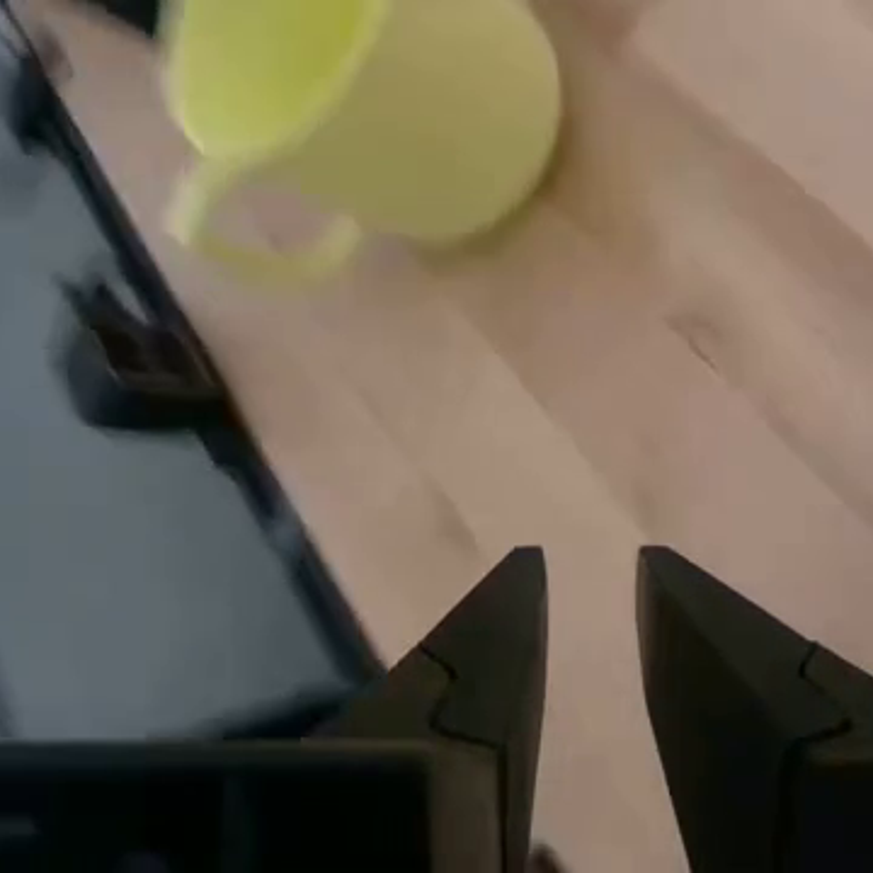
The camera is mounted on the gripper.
(1) For a straight-on approach to the handle, what lateral and vertical repositioning does the gripper need first?
Solution: 9.8 centimetres to the left / 1.3 centimetres up
(2) Gripper needs to go left or right to reach the mug?
Solution: left
(3) Along the gripper's forward direction, how far do the fingertips have left to the mug?
Solution: 11.0 centimetres
